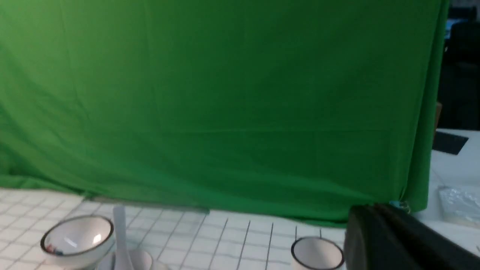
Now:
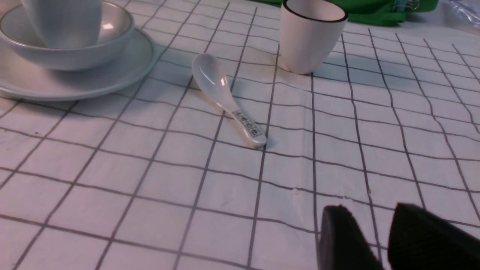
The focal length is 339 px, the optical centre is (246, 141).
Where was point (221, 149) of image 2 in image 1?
out of view
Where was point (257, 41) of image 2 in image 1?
[275, 267]
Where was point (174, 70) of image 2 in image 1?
out of view
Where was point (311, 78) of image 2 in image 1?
out of view
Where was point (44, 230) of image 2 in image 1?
out of view
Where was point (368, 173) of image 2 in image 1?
out of view
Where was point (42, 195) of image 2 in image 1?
out of view
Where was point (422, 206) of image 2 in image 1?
out of view
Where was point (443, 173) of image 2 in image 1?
out of view
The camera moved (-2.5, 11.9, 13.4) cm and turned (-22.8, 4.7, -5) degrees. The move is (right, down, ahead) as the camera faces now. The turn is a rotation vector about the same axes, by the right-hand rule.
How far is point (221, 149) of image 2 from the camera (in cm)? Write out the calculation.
Match in image 1: out of view, so can't triangulate
Depth by eye ≈ 32.2 cm
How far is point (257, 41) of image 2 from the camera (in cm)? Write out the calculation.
Match in image 1: (275, 267)
Lens distortion: small
Corrected for the turn = (275, 267) rotated by (22.8, -4.7, 5) degrees = (241, 127)
Parallax in y = 127 - 41 = 86 px
Pixels from centre = 127 - 141 = -14 px
Depth = (focal length * move down - pixels from centre * move ahead) / parallax = (339 * 11.9 - (-14) * 13.4) / 86 = (4034.1 - (-187.6)) / 86 = 4221.7 / 86 = 49.1 cm
